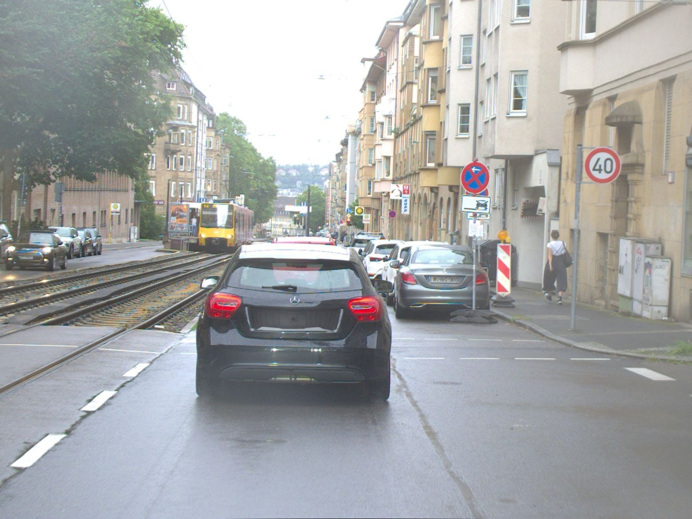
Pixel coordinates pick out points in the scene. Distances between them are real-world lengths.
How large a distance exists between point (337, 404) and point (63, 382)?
300 centimetres

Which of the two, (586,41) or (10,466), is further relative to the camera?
(586,41)

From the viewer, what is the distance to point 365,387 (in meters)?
12.9

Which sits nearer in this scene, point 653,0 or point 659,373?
point 659,373

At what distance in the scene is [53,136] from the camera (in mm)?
63595

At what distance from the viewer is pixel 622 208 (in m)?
31.5

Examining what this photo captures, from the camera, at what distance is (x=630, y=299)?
30.3m

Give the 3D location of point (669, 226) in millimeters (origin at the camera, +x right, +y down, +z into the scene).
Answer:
(5941, -605, 27233)

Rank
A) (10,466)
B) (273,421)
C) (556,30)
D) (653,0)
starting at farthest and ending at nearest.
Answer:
(556,30) → (653,0) → (273,421) → (10,466)

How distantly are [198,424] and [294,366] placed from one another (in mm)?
1353

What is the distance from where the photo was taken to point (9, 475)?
9.01 meters

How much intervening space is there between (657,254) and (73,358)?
511 inches

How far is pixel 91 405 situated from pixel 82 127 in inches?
2077

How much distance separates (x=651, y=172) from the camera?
93.2ft

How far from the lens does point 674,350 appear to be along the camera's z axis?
1911cm

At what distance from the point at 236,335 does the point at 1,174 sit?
6593 centimetres

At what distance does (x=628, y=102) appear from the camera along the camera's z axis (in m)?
32.7

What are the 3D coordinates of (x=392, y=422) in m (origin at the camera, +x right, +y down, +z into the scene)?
(0.38, 1.33, 12.22)

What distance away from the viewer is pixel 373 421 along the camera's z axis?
12.5 meters

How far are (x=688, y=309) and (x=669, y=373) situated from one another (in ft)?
30.7

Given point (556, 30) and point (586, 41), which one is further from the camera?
point (556, 30)

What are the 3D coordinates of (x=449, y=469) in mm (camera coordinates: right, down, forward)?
(674, 1361, 9665)

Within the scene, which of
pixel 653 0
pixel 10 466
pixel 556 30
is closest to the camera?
pixel 10 466
